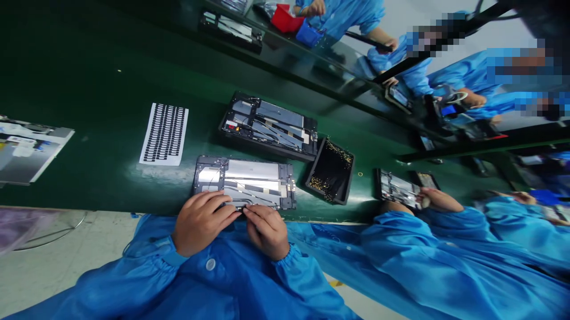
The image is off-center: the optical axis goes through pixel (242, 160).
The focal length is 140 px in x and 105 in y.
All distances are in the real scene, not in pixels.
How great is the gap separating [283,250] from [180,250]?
0.19 metres

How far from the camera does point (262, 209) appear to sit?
27.8cm

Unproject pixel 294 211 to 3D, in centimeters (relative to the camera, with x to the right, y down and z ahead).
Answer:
(13.4, 17.3, 36.2)

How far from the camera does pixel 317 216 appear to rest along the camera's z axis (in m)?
0.39

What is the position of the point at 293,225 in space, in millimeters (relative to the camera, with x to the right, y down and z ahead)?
(225, 381, 621)

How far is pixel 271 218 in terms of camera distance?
10.38 inches

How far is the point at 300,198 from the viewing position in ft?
1.27

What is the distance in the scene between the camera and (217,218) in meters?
0.23

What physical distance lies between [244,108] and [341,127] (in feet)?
1.93

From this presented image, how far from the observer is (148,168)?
0.917 ft

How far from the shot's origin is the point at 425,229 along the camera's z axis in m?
0.34

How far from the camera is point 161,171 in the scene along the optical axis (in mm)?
287

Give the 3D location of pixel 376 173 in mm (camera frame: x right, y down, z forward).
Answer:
(514, 62, 539)

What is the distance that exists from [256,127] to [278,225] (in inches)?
10.49

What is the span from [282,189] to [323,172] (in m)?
0.18

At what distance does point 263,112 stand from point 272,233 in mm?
336

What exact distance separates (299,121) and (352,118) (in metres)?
0.57

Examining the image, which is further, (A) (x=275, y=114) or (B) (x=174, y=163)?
(A) (x=275, y=114)

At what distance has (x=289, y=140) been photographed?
1.091 feet
